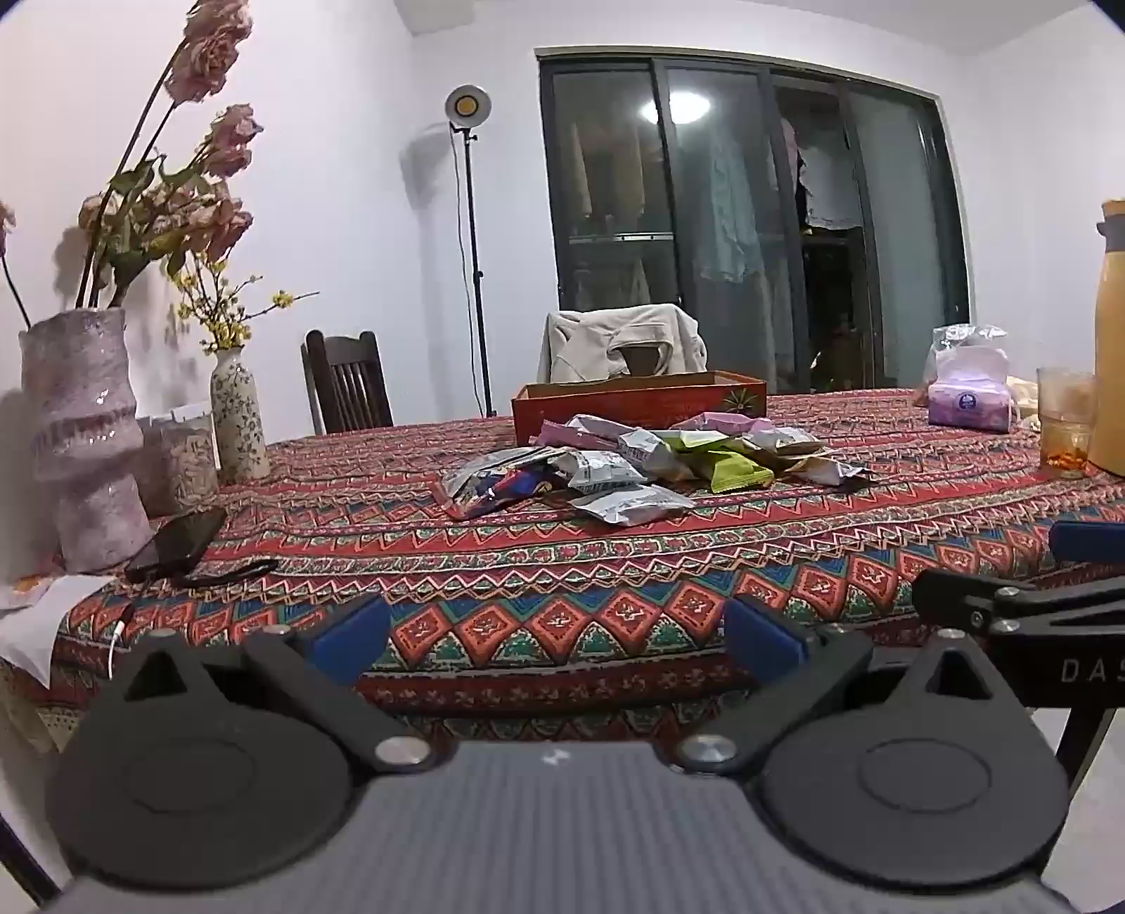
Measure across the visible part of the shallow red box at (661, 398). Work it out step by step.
Real span ~ 31.6 cm
Edges: (513, 416), (765, 386)
Span in pixels = sqrt((765 - 513)**2 + (416 - 386)**2) = 254 px
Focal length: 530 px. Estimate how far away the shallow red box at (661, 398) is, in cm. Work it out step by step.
Depth = focal length * real span / span in pixels = 530 * 31.6 / 254 = 65.9 cm
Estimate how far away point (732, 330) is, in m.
2.646
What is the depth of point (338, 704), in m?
0.066
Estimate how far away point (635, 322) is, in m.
1.559
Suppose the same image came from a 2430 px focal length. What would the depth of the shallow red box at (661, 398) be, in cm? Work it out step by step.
Depth = focal length * real span / span in pixels = 2430 * 31.6 / 254 = 302.3 cm
